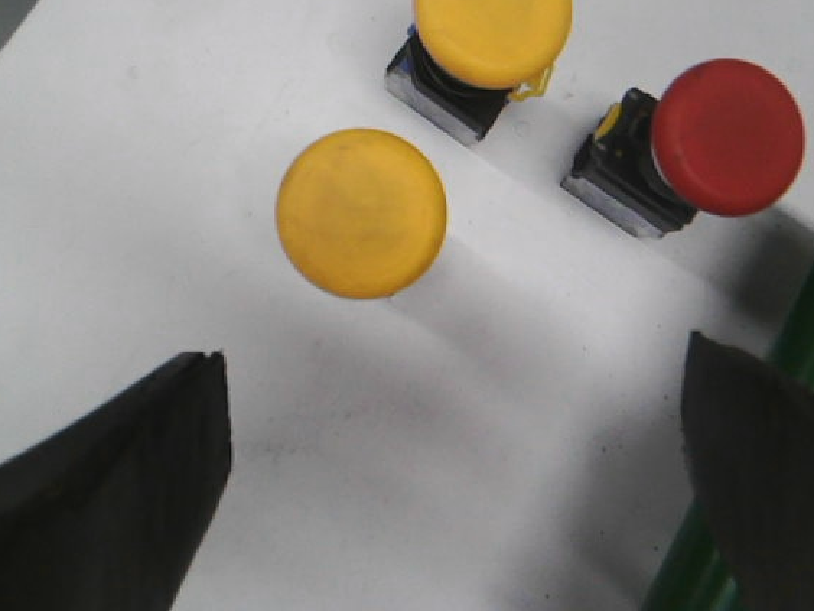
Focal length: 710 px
**Suppose the image is rotated so its left edge becomes the top edge. Would the red button at pixel (729, 126) be below or above the yellow button at pixel (360, 214)? Format: JSON**
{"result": "below"}

**Scanning the image column by column from right to left, which do you reach first, the red button at pixel (729, 126) or the yellow button at pixel (360, 214)? Format: JSON**
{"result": "the red button"}

